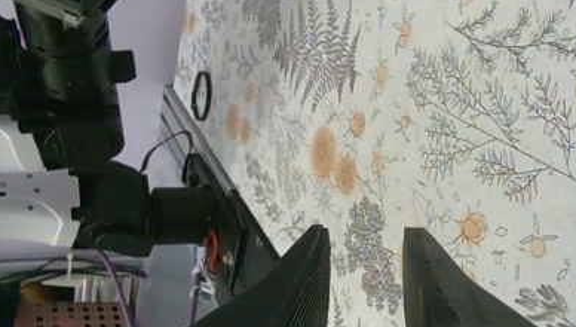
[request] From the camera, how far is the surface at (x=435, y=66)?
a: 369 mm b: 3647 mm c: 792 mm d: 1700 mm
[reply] a
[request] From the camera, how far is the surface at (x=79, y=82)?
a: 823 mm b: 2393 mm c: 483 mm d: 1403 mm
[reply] c
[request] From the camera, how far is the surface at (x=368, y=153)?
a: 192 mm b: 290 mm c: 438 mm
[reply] c
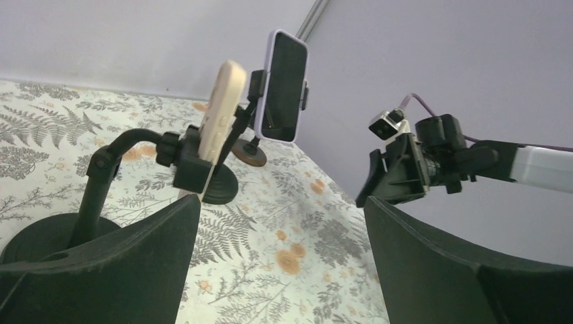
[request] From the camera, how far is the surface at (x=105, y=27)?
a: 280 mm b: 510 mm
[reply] b
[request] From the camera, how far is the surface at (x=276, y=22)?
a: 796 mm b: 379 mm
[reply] a
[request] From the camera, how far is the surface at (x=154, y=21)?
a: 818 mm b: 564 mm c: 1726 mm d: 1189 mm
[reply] b
